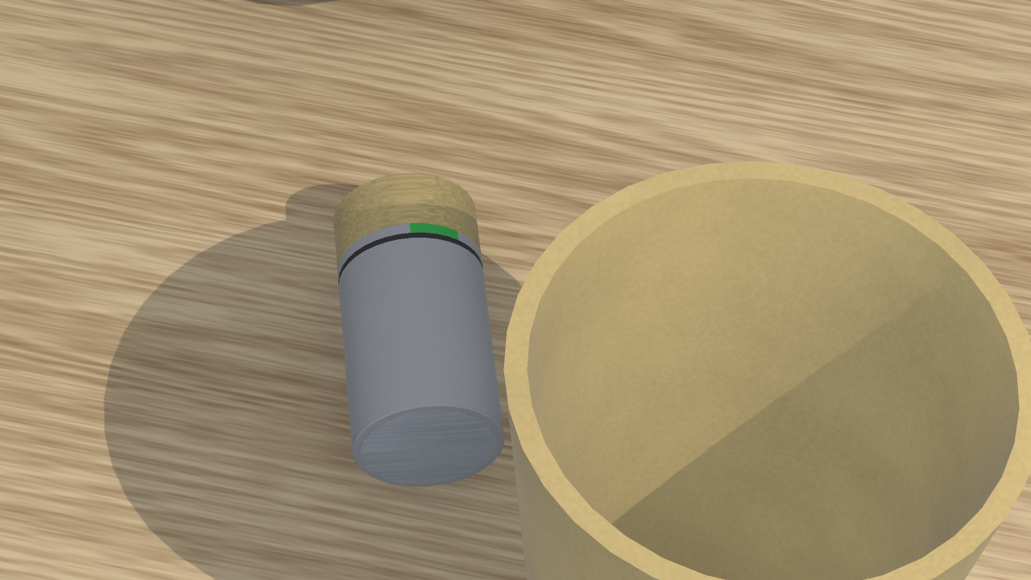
Kindly provide the distance between the battery seen at column 416, row 332 and the spot at pixel column 463, row 441. roughly 0.8 in
Let me know the depth of the battery seen at column 416, row 332. Somewhere near 15.9 in.
I want to know how far the spot at pixel column 768, row 553 is from the camera. Roughly 15.2 in from the viewpoint.
What's the distance from my viewpoint to the spot at pixel column 463, row 441? 15.9 in.
how far away is the spot at pixel column 768, row 553 from the spot at pixel column 358, row 234 Estimated: 3.7 in.
Need depth of the spot at pixel column 511, row 477 from the camera. 16.4 in or so.
